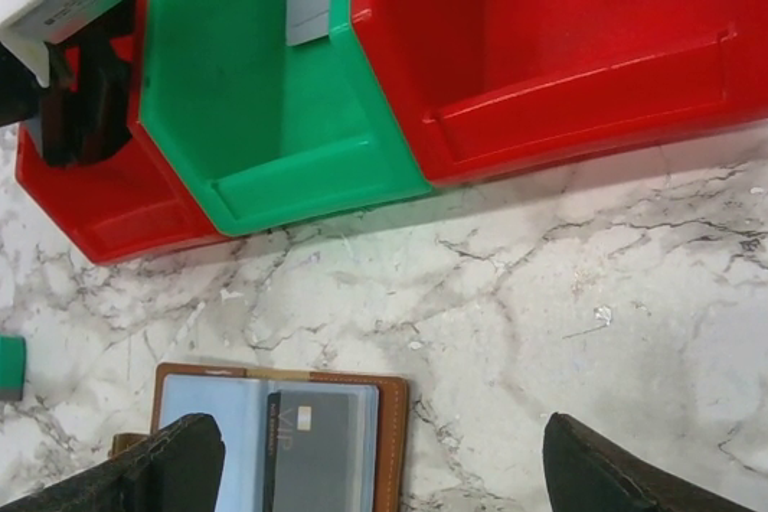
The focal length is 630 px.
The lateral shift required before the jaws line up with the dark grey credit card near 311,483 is 3.5 cm to the left.
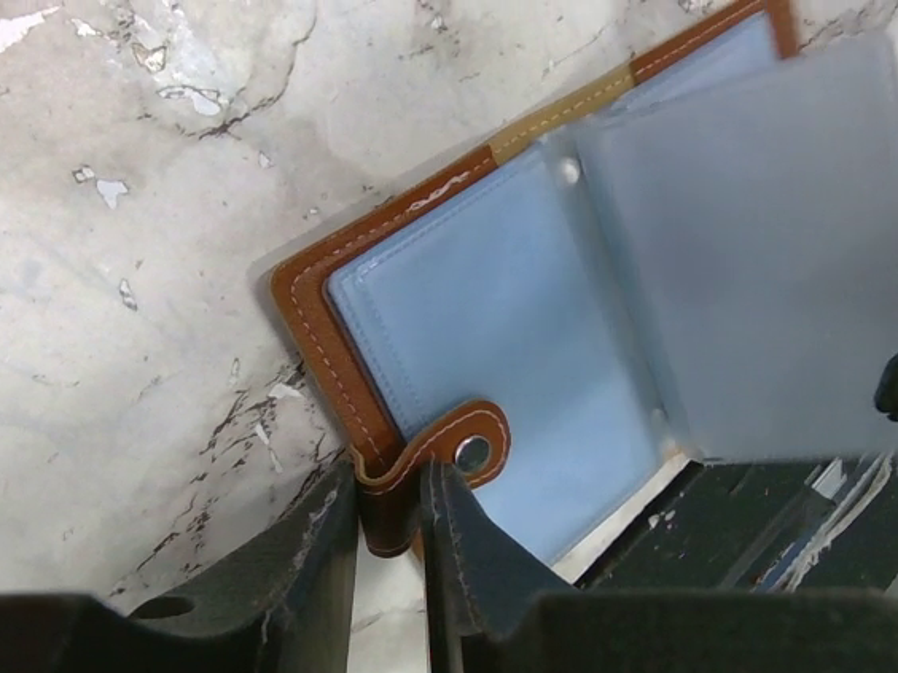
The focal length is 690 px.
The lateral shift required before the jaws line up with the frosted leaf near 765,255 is 8.1 cm to the right.
